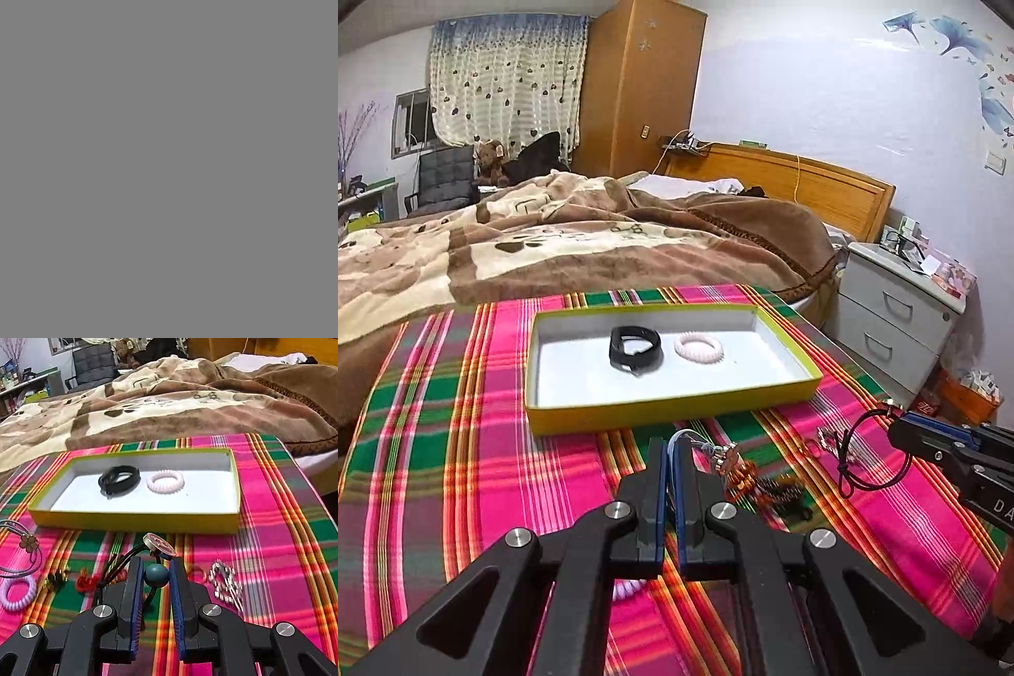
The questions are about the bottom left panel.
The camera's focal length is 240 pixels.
Query: Depth ordering question: the teal bead near 156,576 in front of the yellow-rimmed tray near 132,522 relative to the camera?
Result: yes
Query: How distant is the teal bead near 156,576 from the round pendant near 159,545?
Result: 2.0cm
Query: What distance separates the round pendant near 159,545 from the camera?
Result: 13.2cm
Query: The spot at pixel 264,502 to the yellow-rimmed tray near 132,522, how far?
Result: 17.0cm
